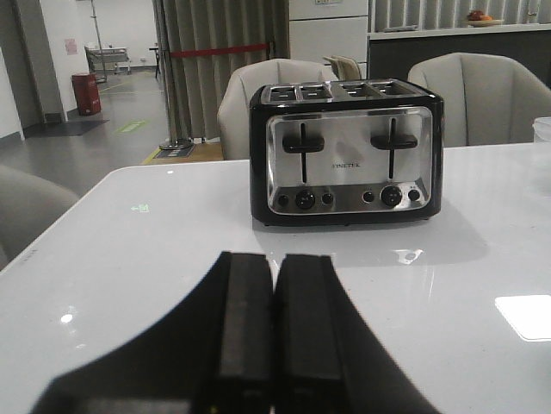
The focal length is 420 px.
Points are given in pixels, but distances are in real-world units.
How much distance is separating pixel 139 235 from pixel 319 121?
0.988 ft

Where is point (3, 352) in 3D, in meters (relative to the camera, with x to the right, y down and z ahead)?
(-0.251, 0.151, 0.390)

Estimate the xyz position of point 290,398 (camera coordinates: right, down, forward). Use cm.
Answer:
(0.2, 3.5, 7.1)

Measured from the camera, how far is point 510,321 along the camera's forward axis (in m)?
0.391

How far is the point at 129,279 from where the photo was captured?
1.632 feet

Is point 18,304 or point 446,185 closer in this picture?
point 18,304

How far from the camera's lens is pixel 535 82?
1.392 m

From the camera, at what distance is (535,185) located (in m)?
0.693

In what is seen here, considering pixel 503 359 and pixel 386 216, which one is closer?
pixel 503 359

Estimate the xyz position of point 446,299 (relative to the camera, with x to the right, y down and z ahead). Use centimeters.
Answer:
(17.0, 11.2, 42.6)

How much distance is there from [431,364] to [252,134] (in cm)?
33.5

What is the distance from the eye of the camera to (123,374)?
0.064 meters

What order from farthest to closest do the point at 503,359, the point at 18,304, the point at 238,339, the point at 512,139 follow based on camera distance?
the point at 512,139, the point at 18,304, the point at 503,359, the point at 238,339

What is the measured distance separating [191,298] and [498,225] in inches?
22.66

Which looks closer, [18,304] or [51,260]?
[18,304]

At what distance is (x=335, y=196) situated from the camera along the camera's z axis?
0.567m

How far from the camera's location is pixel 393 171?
0.559 meters

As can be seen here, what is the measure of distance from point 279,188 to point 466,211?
0.278 metres

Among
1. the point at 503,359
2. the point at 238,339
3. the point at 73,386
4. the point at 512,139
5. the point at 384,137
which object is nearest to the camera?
the point at 73,386

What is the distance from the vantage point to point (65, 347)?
1.290 ft

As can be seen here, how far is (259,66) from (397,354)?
57.24 inches

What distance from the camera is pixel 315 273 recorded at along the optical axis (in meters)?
0.105

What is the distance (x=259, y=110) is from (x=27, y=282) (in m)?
0.347
